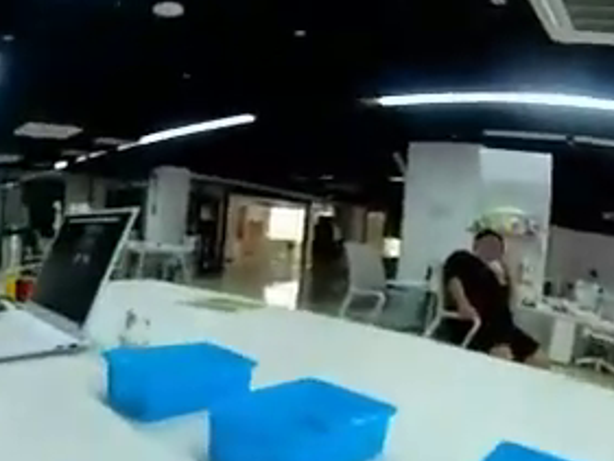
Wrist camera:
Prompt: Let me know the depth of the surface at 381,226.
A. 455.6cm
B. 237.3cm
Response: A

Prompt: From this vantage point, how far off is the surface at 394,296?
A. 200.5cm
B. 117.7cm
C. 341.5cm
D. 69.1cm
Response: C

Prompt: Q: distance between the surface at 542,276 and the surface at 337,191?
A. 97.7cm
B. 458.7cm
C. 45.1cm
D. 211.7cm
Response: D

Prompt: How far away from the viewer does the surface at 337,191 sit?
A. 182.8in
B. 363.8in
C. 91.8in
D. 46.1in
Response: A

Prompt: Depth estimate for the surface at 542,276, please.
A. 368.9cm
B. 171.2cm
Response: A

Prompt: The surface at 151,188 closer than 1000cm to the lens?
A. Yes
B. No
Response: A

